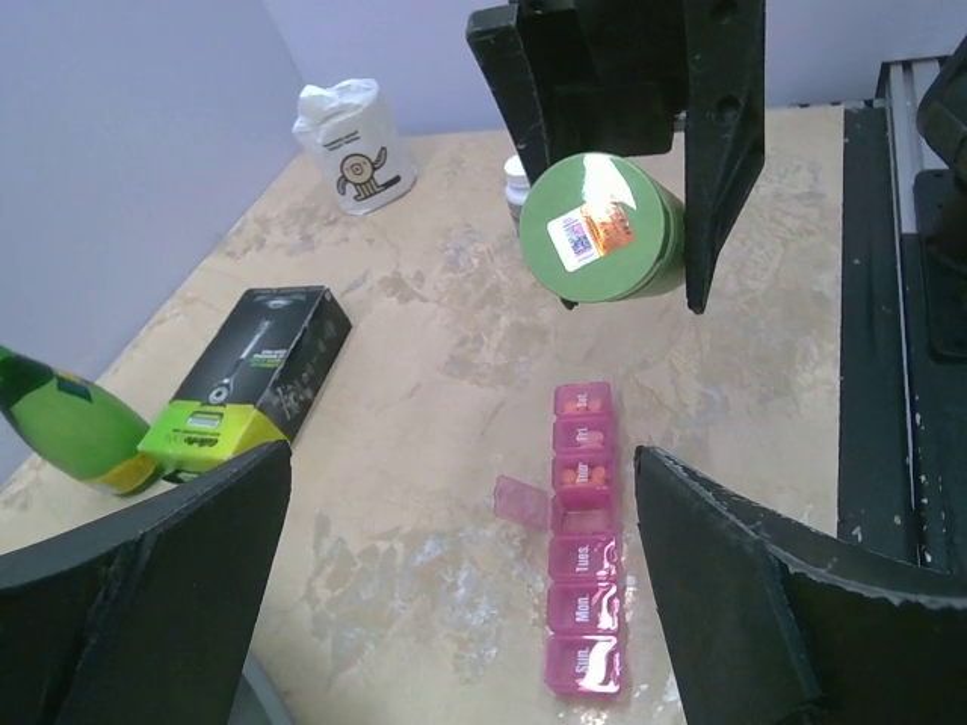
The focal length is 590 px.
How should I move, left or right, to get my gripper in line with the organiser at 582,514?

right

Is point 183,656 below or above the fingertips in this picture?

below

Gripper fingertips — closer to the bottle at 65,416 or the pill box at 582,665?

pill box

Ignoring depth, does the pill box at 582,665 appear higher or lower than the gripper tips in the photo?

lower

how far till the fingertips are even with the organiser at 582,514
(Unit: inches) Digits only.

3.7

